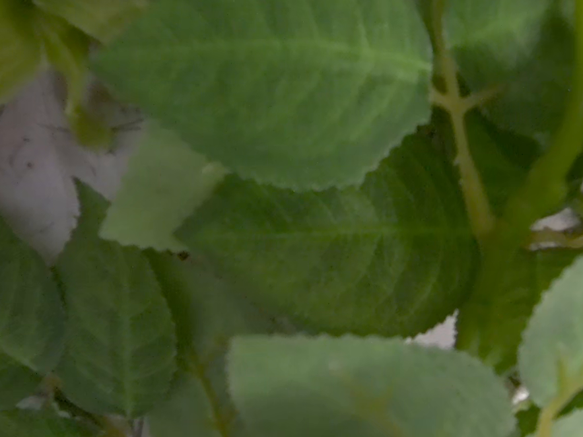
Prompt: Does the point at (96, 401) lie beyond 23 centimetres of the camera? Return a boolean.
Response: False

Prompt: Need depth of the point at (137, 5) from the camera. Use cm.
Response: It's about 8.4 centimetres away.

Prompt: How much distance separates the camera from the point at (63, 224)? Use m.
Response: The depth is 0.117 metres.

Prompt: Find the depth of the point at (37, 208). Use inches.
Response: Looks like 4.6 inches.

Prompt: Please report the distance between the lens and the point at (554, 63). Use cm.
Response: Its depth is about 6.5 centimetres.

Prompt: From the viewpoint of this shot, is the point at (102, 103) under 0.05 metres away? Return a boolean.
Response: False

